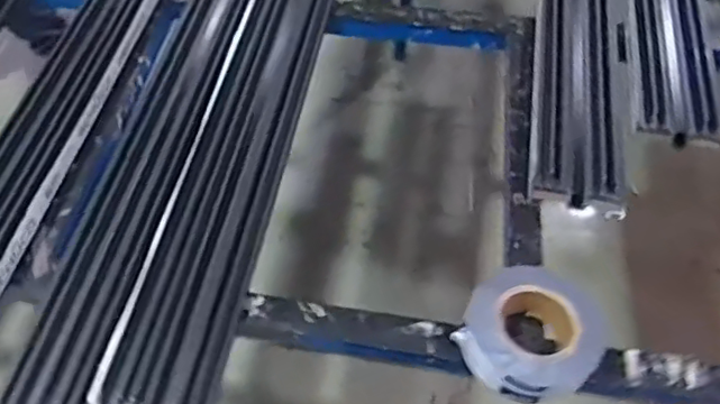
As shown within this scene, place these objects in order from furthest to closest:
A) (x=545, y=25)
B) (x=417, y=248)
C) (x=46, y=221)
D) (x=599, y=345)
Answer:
(x=417, y=248)
(x=545, y=25)
(x=46, y=221)
(x=599, y=345)

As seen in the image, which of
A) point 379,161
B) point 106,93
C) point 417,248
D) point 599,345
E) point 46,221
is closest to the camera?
point 599,345

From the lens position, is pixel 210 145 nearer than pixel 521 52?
Yes

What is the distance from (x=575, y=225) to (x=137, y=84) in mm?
1312

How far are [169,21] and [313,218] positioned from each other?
83.0 cm

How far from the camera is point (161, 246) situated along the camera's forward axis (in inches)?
32.59

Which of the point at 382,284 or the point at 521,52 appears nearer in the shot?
the point at 521,52

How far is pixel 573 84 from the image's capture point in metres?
1.023

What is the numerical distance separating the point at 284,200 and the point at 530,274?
112.4cm

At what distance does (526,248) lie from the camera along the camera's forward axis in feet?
2.885

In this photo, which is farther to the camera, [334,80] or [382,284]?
[334,80]

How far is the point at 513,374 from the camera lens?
736 mm

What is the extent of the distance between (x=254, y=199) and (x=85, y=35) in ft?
1.439

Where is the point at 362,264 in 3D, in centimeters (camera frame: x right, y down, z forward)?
(0.4, 16.9, 185.4)

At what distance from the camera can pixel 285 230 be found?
1846mm

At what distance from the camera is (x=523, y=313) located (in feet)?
2.702

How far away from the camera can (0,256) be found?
2.626 feet

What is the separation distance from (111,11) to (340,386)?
1.026m

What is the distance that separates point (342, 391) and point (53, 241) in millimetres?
978

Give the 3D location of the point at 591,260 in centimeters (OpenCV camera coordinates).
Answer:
(63.3, 16.2, 194.3)

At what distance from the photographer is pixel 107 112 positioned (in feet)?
3.306

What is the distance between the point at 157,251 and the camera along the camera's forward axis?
0.823 meters

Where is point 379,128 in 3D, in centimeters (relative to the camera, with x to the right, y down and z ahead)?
(5.8, -23.5, 218.0)
